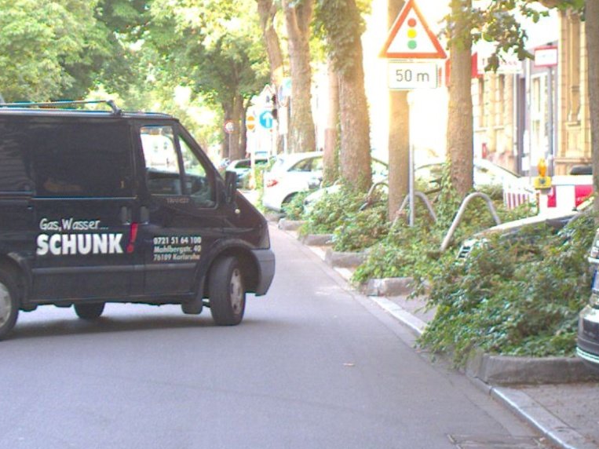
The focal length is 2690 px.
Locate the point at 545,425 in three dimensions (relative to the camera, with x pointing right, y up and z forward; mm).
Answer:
(1470, -1200, 16204)

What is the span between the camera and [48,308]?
22.9 meters

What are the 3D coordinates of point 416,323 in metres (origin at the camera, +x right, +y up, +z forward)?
(1.09, -0.92, 25.16)

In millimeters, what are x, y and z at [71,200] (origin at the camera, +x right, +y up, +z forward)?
(-1922, 200, 22660)

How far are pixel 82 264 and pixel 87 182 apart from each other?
0.70 m

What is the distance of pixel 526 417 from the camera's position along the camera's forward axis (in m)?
16.7

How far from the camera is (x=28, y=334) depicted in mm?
22374

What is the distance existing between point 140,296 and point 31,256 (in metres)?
1.39

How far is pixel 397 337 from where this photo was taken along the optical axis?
76.2 ft

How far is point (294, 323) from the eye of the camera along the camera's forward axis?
81.8ft

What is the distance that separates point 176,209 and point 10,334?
87.8 inches

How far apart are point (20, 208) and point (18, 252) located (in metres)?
0.40

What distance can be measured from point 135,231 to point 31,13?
185 ft

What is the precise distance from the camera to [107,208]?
75.2 ft

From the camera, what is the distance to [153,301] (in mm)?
23601

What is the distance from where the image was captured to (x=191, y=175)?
2456cm

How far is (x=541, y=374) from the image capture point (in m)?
17.9

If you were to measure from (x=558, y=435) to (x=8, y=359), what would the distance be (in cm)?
624

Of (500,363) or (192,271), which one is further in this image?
(192,271)
